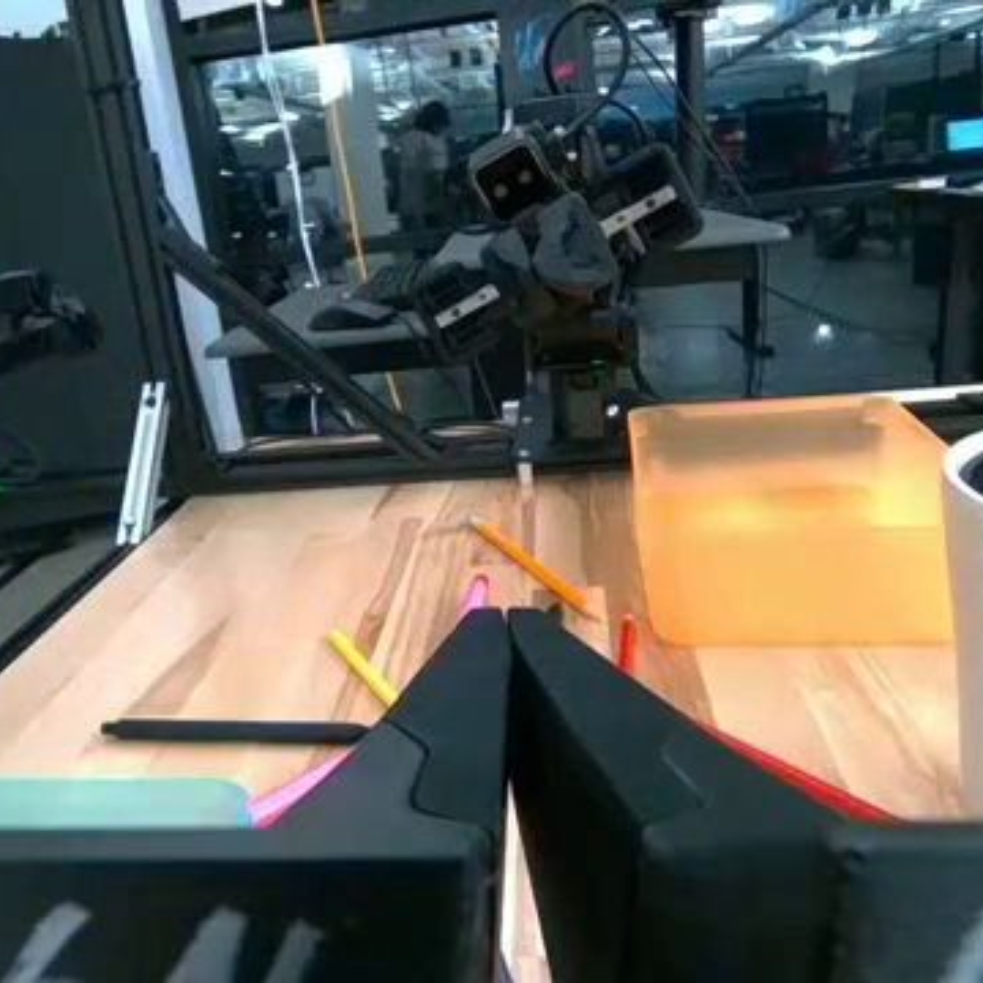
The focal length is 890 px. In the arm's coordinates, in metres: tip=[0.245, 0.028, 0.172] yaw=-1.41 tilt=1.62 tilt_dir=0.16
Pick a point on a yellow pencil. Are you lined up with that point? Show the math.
Yellow pencil: at (372, 678)
Spot straight below the gripper: below the picture
Offset right in the picture ≈ -0.060 m
Offset up in the picture ≈ 0.322 m
Picture right, in the arm's axes = (cos(yaw), sin(yaw)) = (cos(-1.41), sin(-1.41)) = (0.160, -0.987)
Picture up, in the arm's axes = (-sin(yaw), cos(yaw)) = (0.987, 0.160)
Move = offset right · picture right + offset up · picture up = -0.060 · (0.160, -0.987) + 0.322 · (0.987, 0.160) = (0.308, 0.111) m
Goal = tip + move = (0.245, 0.028) + (0.308, 0.111) = (0.553, 0.139) m
Distance to move = √(0.308² + 0.111²) = 0.327 m
Lined up (within 0.02 m)? 0.327 ≥ 0.02, so no
